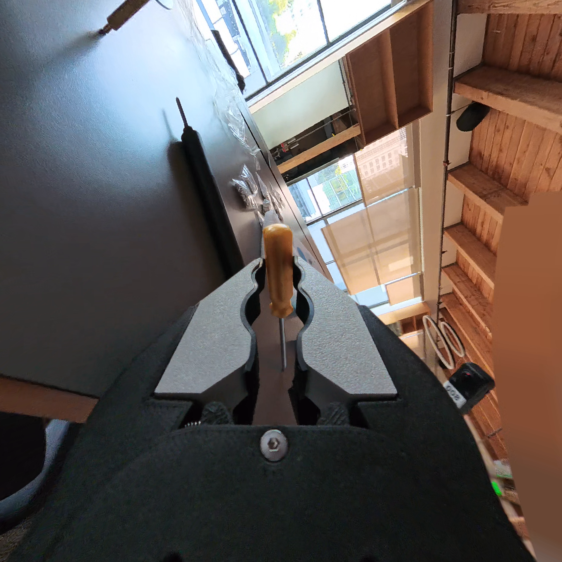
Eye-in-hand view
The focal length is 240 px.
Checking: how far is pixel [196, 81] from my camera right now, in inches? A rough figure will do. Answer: roughly 12in
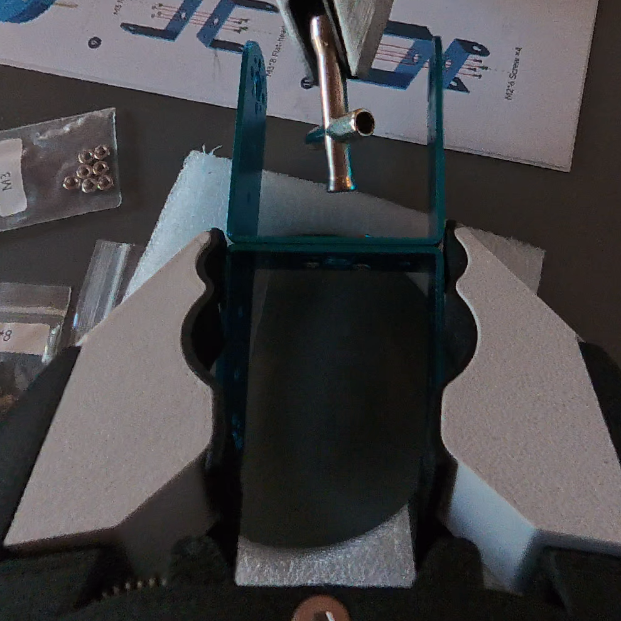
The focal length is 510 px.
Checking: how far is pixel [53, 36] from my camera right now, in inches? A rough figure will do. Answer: roughly 8in
